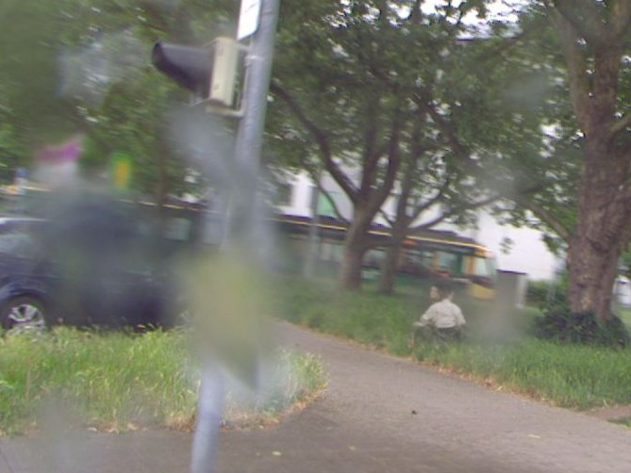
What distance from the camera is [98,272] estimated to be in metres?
12.2

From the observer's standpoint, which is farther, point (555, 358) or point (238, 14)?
point (555, 358)

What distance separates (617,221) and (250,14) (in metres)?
11.2

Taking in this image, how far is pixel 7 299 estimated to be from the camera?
36.8ft

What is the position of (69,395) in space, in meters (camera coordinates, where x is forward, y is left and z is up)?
(8.24, 2.07, -1.31)

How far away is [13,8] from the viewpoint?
3076cm

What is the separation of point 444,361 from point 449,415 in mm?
3856

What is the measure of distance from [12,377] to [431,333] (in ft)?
25.2

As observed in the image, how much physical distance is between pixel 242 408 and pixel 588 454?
3.17 meters

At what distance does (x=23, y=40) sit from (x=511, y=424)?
83.6ft

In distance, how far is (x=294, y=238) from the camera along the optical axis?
4783 centimetres

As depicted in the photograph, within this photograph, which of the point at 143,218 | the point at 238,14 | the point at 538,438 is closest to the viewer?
the point at 238,14

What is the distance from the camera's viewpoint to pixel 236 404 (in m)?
8.40

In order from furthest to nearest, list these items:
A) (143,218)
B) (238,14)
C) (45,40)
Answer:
1. (143,218)
2. (45,40)
3. (238,14)

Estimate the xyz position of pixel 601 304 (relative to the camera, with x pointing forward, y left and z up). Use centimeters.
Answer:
(1621, -513, -118)

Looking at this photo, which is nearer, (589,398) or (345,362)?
(589,398)

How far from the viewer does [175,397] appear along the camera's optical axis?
814 centimetres

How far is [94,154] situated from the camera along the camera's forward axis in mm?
49567

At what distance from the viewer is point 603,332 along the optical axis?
1601 centimetres

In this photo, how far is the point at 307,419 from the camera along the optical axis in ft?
28.8

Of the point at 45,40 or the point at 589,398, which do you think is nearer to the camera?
the point at 589,398

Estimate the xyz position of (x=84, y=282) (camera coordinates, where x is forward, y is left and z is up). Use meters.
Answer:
(11.98, 2.83, -0.56)

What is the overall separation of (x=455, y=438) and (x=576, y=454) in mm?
1115
